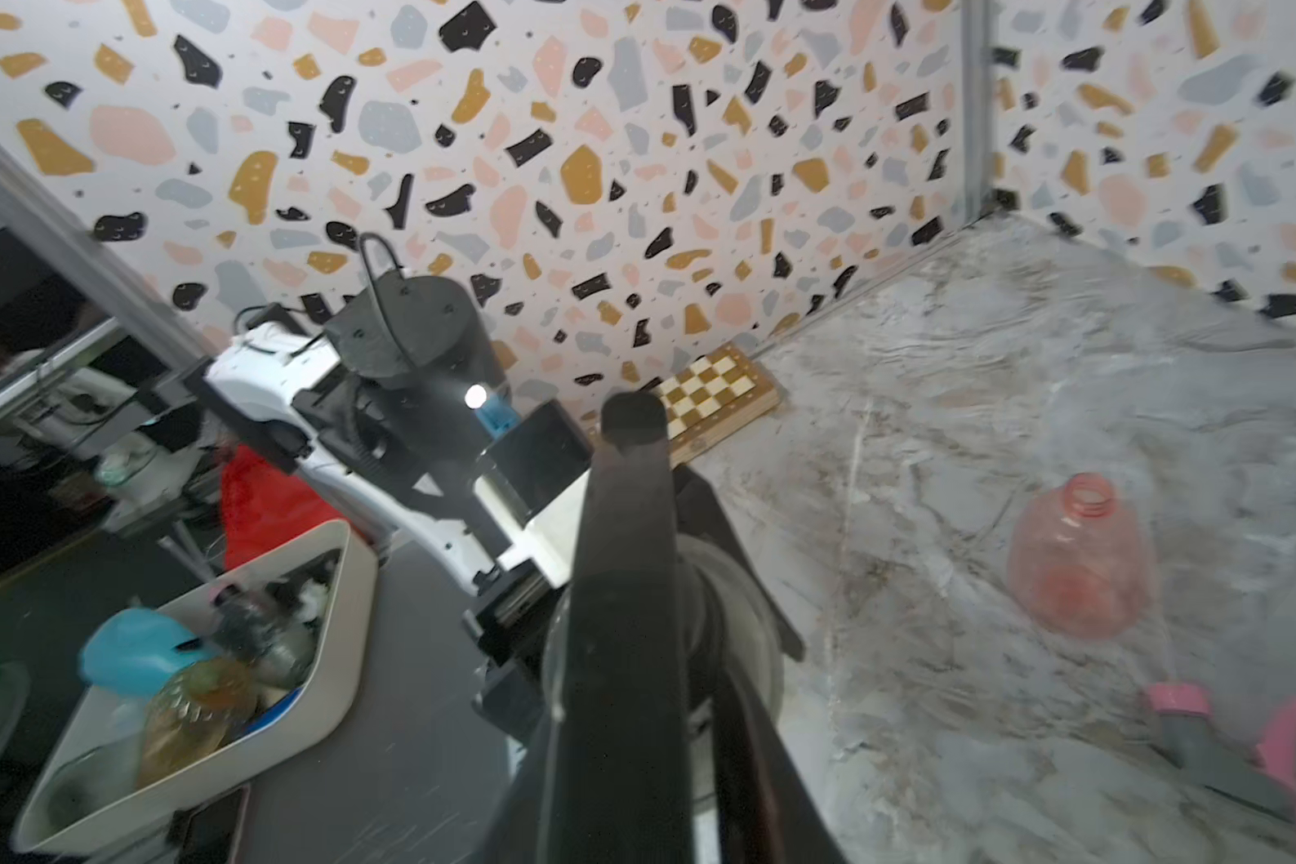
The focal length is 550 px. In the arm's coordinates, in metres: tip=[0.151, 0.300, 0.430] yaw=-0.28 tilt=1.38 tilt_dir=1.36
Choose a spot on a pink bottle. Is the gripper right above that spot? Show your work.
Pink bottle: at (1077, 576)
Spot straight below the gripper: (658, 684)
Error right in the image ≈ 0.197 m
Error up in the image ≈ 0.185 m
Image right, in the arm's axes = (cos(yaw), sin(yaw)) = (cos(-0.28), sin(-0.28)) = (0.961, -0.276)
Image up, in the arm's axes = (-sin(yaw), cos(yaw)) = (0.276, 0.961)
Move = error right * image right + error up * image up = 0.197 * (0.961, -0.276) + 0.185 * (0.276, 0.961) = (0.240, 0.123) m
Goal = tip + move = (0.151, 0.300) + (0.240, 0.123) = (0.391, 0.423) m
Length of the move = sqrt(0.240^2 + 0.123^2) = 0.270 m
Lined up (within 0.02 m)? 0.270 >= 0.02, so no
